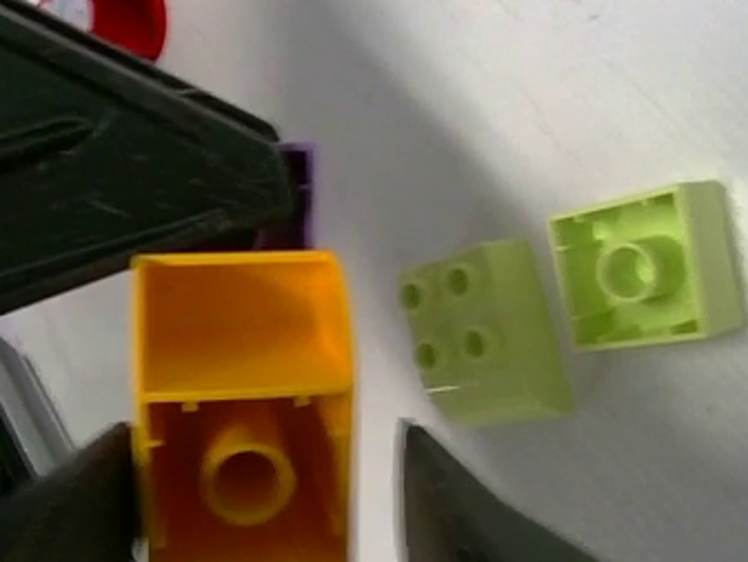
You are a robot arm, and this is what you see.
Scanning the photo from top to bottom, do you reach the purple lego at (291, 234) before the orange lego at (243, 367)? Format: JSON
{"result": "yes"}
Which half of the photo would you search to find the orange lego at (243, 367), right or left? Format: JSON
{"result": "left"}
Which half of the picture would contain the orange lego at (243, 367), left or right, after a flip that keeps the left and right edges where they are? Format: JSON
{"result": "left"}
